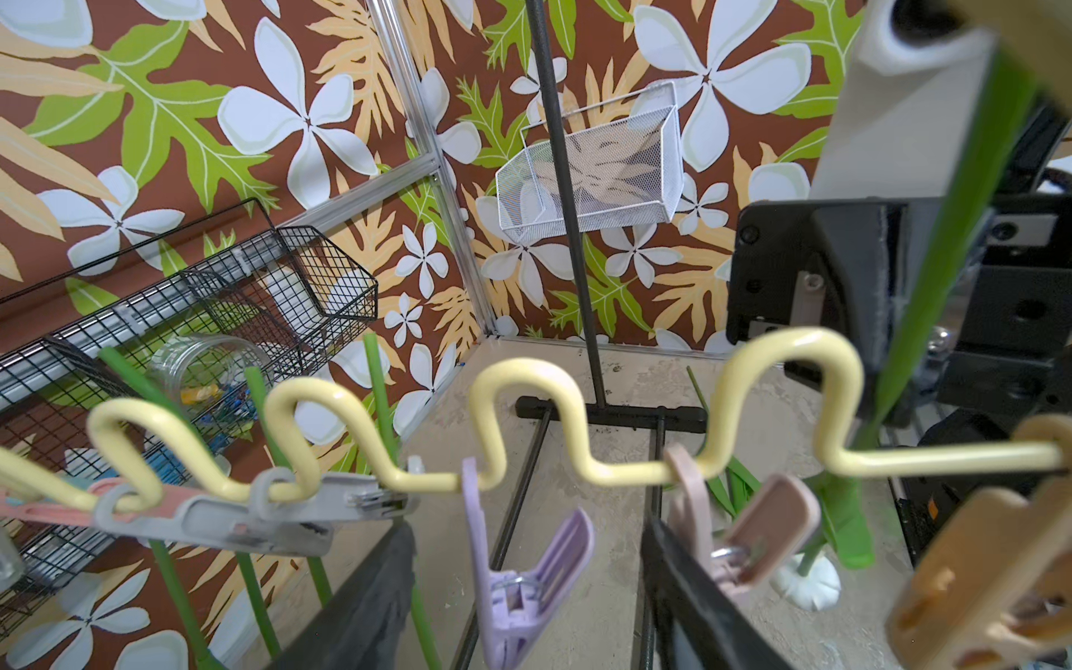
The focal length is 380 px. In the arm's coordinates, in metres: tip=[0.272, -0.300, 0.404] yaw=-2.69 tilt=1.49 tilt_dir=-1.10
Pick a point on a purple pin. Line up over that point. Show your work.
Purple pin: at (523, 580)
Spot straight below the gripper: (539, 560)
Offset right in the image ~ -0.003 m
Offset up in the image ~ -0.009 m
Image right, in the arm's axes = (cos(yaw), sin(yaw)) = (cos(-2.69), sin(-2.69)) = (-0.900, -0.436)
Image up, in the arm's axes = (-sin(yaw), cos(yaw)) = (0.436, -0.900)
Move = offset right * image right + offset up * image up = -0.003 * (-0.900, -0.436) + (-0.009) * (0.436, -0.900) = (-0.001, 0.009) m
Target = tip + move = (0.272, -0.300) + (-0.001, 0.009) = (0.271, -0.291) m
Distance to move = sqrt((-0.001)**2 + 0.009**2) = 0.009 m
Lined up already (within 0.02 m)? 0.009 < 0.02, so yes
